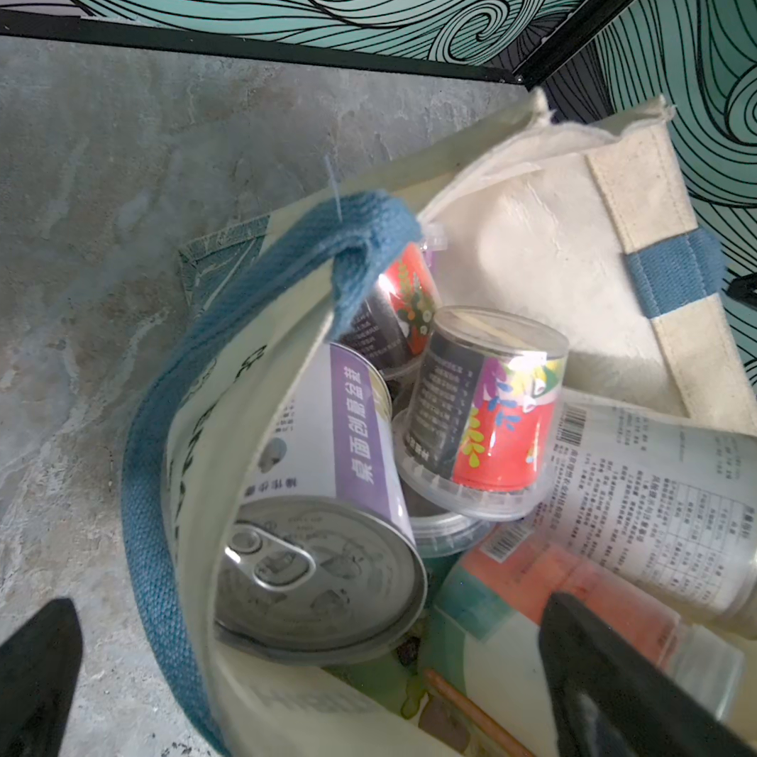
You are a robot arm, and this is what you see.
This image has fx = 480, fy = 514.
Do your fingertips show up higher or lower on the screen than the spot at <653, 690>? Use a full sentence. In the picture, the fingertips appear higher than the spot at <653, 690>.
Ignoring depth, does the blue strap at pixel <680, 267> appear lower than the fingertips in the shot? No.
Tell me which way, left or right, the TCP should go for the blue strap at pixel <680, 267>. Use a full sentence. Relative to my fingers, the blue strap at pixel <680, 267> is on my right.
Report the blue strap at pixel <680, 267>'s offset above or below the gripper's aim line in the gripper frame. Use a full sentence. From the hand camera's perspective, the blue strap at pixel <680, 267> is offset from the gripper centerline by 0.2 inches up.
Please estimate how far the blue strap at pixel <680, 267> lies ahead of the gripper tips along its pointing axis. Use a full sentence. Only counting the approach direction, the blue strap at pixel <680, 267> is forward of the fingertip plane by 7.1 inches.
